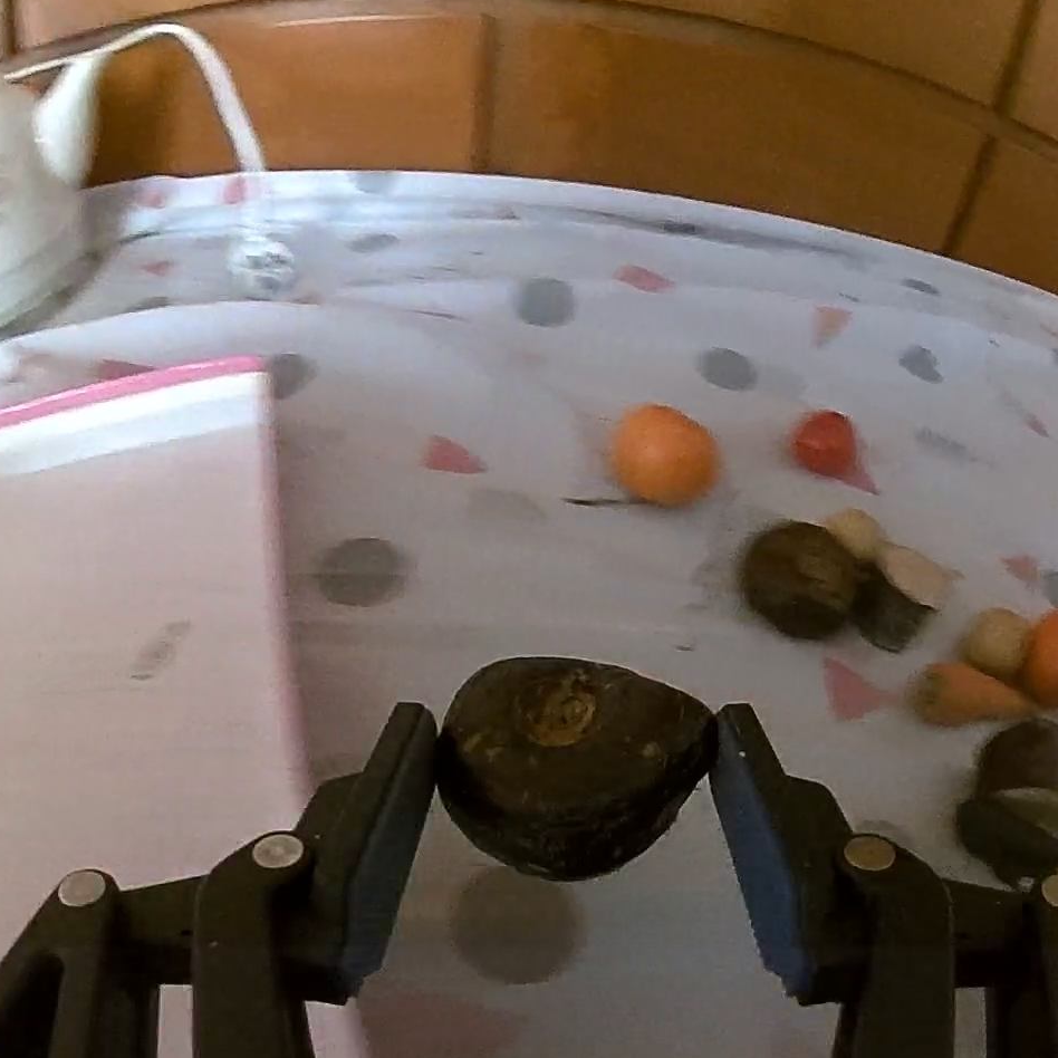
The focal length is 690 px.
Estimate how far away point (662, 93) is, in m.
0.400
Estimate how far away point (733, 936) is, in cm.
15.0
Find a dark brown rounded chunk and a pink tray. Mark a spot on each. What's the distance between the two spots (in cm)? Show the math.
Dark brown rounded chunk: pixel (571, 765), depth ≈ 10.5 cm
Pink tray: pixel (53, 608), depth ≈ 18.2 cm
Offset in the image plane ≈ 17.5 cm
Depth offset = 18.2 - 10.5 = 7.7 cm
Distance = sqrt(offset in the image plane^2 + depth offset^2) = sqrt(17.5^2 + 7.7^2) = 19.1 cm
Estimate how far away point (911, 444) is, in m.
0.324
